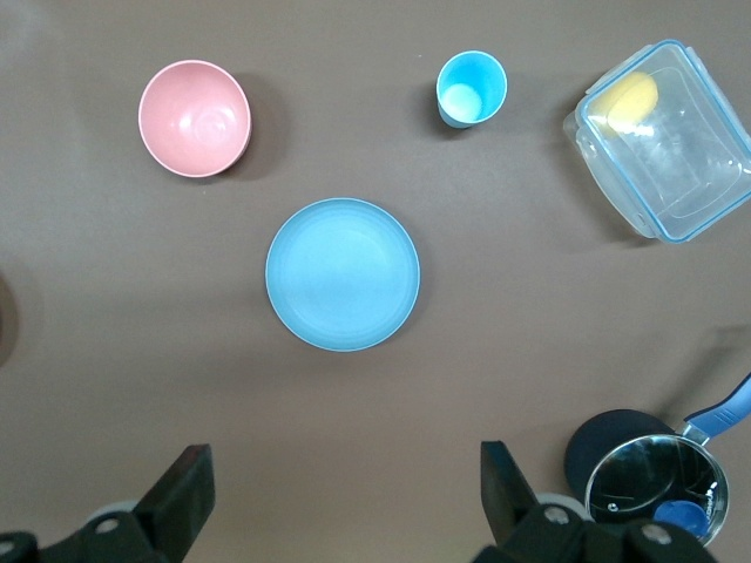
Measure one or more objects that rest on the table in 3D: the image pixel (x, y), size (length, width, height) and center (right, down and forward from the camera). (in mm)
blue cup: [472, 86], [76, 72, 69], [108, -225, 537] mm
pink bowl: [195, 119], [133, 123, 46], [-222, -201, 569] mm

